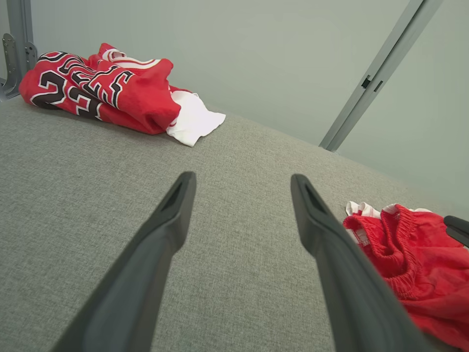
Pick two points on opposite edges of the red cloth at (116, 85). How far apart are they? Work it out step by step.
Real span ≈ 16.3 cm
Edges: (35, 66), (172, 99)
Apparent span = √((172 − 35)² + (99 − 66)²) = 141 px
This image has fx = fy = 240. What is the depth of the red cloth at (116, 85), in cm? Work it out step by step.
Distance from the camera = focal length × real span / apparent span = 240 × 16.3 / 141 = 27.7 cm
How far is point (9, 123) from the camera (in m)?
0.242
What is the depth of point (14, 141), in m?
0.226
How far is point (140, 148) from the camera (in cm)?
27.3
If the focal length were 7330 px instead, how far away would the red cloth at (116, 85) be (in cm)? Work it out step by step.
Distance from the camera = focal length × real span / apparent span = 7330 × 16.3 / 141 = 847.4 cm
